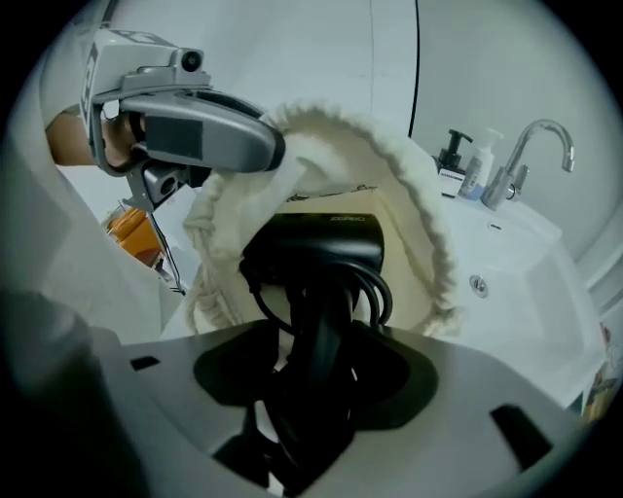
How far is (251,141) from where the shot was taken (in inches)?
2.15

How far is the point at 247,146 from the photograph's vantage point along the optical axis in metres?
0.056

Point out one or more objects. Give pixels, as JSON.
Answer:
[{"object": "black dryer", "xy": [327, 247]}]

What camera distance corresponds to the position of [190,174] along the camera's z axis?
0.340ft
